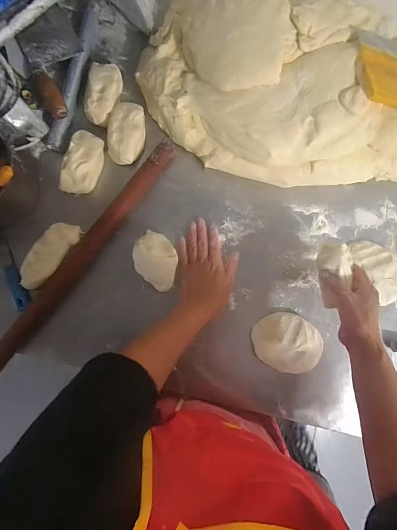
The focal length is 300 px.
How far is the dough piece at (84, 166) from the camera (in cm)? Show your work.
Edge pixels: (91, 133), (72, 194)
Physical span ≈ 11.1 cm
Apparent span = √((91 − 72)² + (194 − 133)²) = 64 px
Distance = focal length × physical span / apparent span = 300 × 11.1 / 64 = 52.0 cm
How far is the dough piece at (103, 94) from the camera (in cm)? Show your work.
Edge pixels: (108, 63), (100, 126)
Physical span ≈ 11.2 cm
Apparent span = √((108 − 100)² + (126 − 63)²) = 64 px
Distance = focal length × physical span / apparent span = 300 × 11.2 / 64 = 52.5 cm
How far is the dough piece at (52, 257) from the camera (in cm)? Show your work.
Edge pixels: (73, 225), (23, 287)
Physical span ≈ 13.0 cm
Apparent span = √((73 − 23)² + (287 − 225)²) = 80 px
Distance = focal length × physical span / apparent span = 300 × 13.0 / 80 = 48.8 cm
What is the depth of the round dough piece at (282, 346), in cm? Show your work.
Edge pixels: (251, 342), (323, 342)
Physical span ≈ 12.6 cm
Apparent span = 323 − 251 = 72 px
Distance = focal length × physical span / apparent span = 300 × 12.6 / 72 = 52.5 cm
